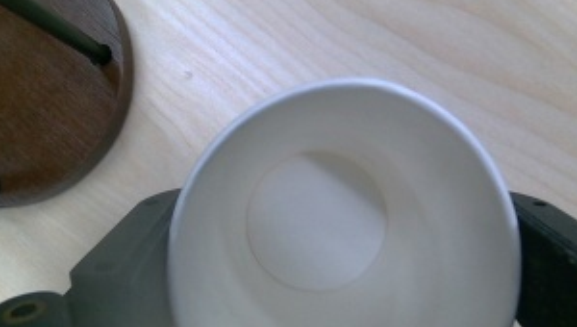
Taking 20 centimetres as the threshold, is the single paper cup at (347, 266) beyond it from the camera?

No.

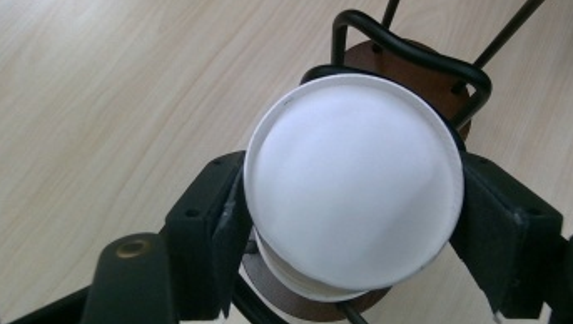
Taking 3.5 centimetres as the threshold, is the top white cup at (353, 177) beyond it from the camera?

Yes.

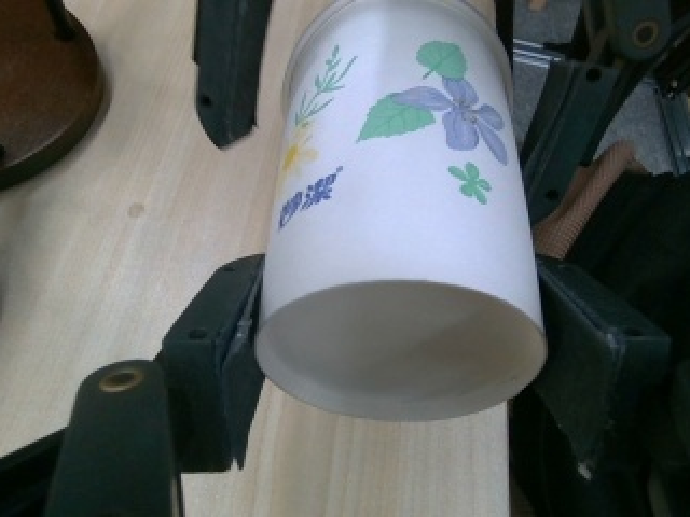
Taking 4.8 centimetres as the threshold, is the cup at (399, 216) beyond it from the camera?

Yes.

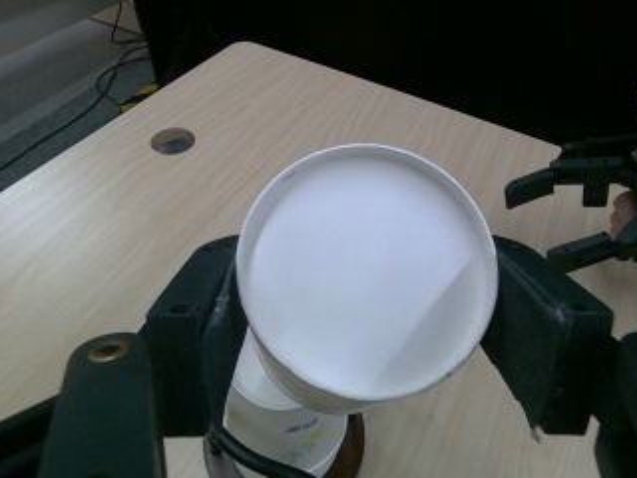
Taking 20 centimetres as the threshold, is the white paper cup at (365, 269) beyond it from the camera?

No.

